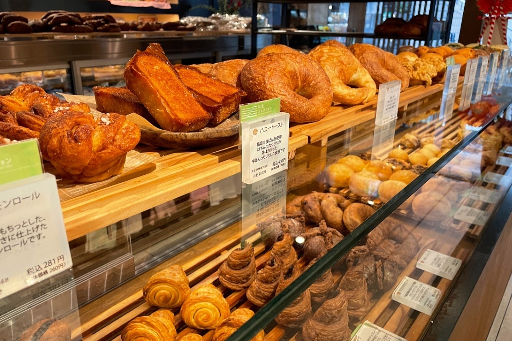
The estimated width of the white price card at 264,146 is 6.0 centimeters.
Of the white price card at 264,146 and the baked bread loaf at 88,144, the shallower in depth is the baked bread loaf.
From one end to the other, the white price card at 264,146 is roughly 9.4 centimeters.
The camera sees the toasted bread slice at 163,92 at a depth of 68.7 centimeters.
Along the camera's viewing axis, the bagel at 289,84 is 82.3 centimeters out.
